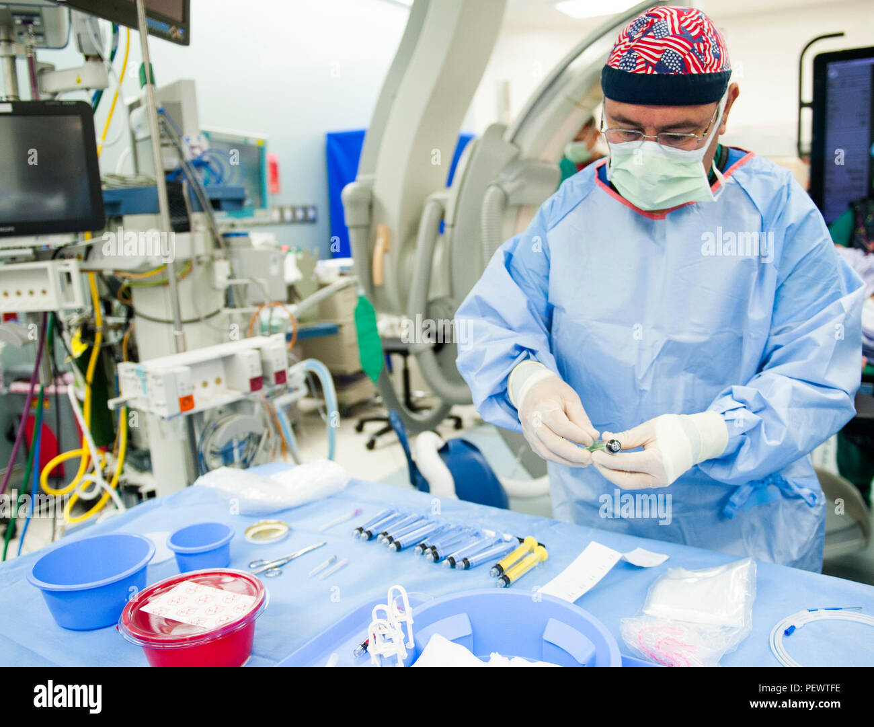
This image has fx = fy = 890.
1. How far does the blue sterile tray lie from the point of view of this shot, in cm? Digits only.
92.5
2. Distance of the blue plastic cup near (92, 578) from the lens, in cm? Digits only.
106.7
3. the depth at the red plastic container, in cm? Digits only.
87.8
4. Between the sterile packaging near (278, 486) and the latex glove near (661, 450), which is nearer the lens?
latex glove
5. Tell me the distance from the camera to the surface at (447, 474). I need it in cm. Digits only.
160.2
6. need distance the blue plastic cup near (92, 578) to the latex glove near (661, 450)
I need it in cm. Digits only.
69.8
